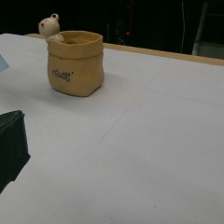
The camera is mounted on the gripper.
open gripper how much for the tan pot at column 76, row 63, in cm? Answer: 7.7
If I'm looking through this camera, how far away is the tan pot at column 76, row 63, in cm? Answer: 26.6
